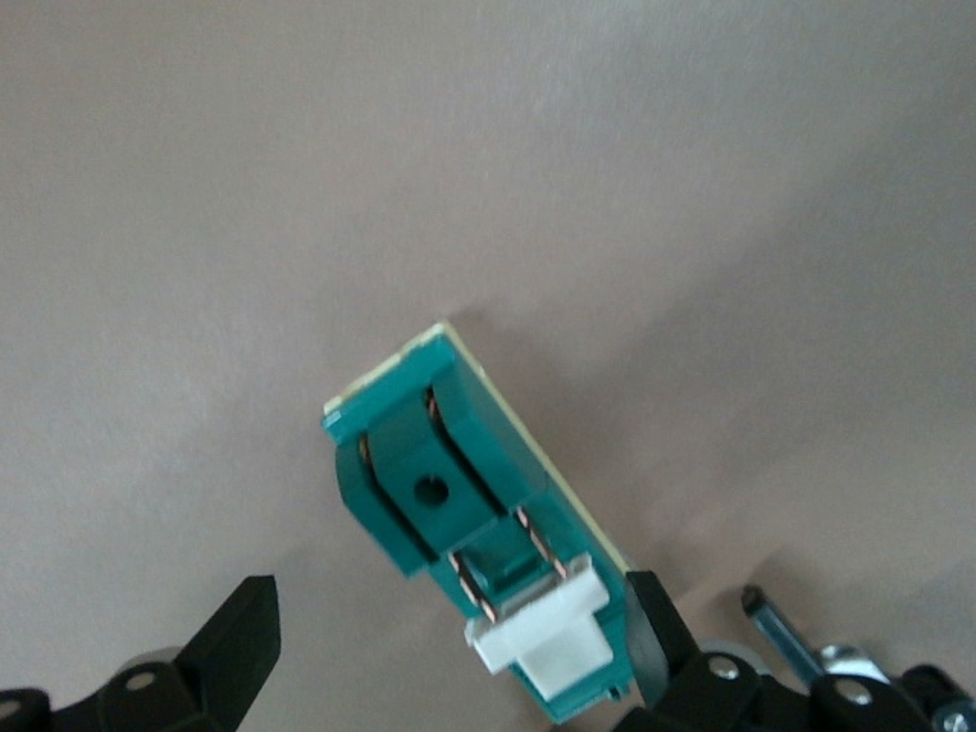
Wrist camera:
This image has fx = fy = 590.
Operator: I need to point straight at the switch seen at <458, 504>. How much left/right, how much up/down?
Robot: Right 2 millimeters, up 28 millimeters
